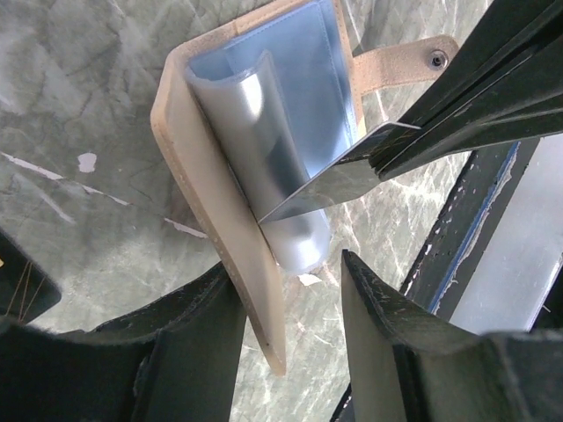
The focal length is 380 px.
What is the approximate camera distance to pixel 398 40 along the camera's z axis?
0.707 feet

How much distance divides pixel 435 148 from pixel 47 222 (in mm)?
136

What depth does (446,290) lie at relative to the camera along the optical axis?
1.186ft

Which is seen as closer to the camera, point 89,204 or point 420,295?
point 89,204

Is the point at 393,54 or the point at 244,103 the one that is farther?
the point at 393,54

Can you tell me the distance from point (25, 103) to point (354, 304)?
0.12 meters

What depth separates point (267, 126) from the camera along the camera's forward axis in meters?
0.13

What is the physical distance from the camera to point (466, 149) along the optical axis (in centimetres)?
14.1

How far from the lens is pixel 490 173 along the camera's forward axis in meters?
0.35

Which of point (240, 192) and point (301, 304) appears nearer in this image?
point (240, 192)

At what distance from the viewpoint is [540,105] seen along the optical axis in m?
0.11

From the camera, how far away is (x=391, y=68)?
0.18m

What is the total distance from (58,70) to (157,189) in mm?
53

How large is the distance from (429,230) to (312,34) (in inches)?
8.16

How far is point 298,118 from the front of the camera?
173 millimetres

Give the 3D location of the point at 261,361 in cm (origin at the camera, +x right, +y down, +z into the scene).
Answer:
(-1.2, 9.2, 23.4)

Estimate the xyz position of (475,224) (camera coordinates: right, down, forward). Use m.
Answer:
(0.192, 0.013, 0.360)

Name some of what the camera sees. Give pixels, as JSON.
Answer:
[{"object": "bulging clear sleeve", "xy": [265, 150]}]
